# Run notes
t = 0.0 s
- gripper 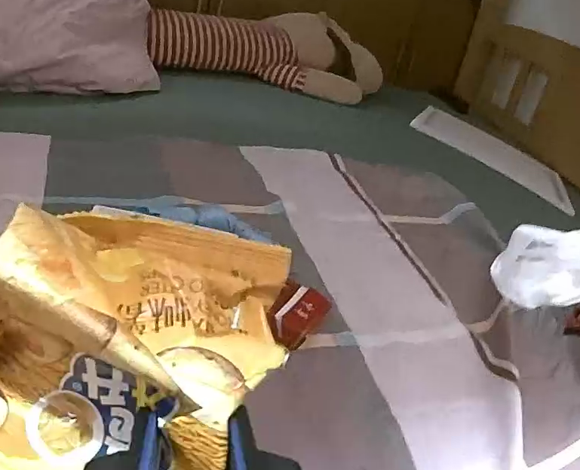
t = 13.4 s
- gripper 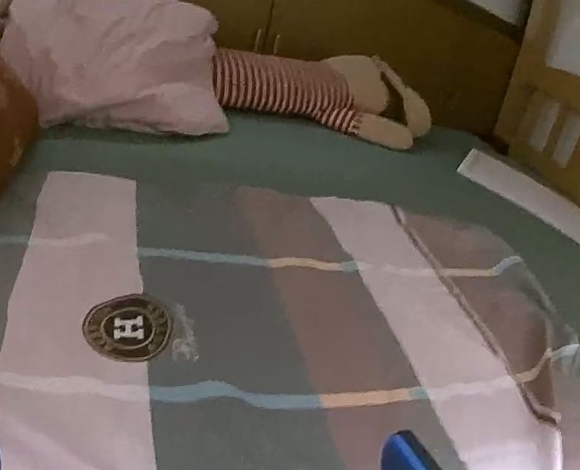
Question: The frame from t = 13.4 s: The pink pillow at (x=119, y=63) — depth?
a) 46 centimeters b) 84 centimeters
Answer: b) 84 centimeters

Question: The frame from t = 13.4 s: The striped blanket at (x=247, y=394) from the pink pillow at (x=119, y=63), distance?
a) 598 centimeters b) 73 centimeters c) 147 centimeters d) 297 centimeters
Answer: b) 73 centimeters

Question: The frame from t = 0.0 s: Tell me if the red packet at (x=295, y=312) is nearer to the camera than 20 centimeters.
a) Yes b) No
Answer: b) No

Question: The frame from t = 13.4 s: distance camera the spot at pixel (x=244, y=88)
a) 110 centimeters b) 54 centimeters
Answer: a) 110 centimeters

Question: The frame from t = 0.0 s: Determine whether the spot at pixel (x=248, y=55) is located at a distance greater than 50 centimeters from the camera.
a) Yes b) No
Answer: a) Yes

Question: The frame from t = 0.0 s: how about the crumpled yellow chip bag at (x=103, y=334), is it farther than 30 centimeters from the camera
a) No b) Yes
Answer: a) No

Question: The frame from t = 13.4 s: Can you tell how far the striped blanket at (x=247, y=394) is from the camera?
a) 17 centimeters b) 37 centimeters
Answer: b) 37 centimeters

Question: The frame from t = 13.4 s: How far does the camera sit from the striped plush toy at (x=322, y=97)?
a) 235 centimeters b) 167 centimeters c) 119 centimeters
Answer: c) 119 centimeters

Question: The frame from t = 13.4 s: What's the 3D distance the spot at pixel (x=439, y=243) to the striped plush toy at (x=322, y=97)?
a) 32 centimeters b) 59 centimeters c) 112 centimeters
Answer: b) 59 centimeters

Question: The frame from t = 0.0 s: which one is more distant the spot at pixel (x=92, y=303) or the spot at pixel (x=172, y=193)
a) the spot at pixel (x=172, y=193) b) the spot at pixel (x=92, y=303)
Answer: a) the spot at pixel (x=172, y=193)

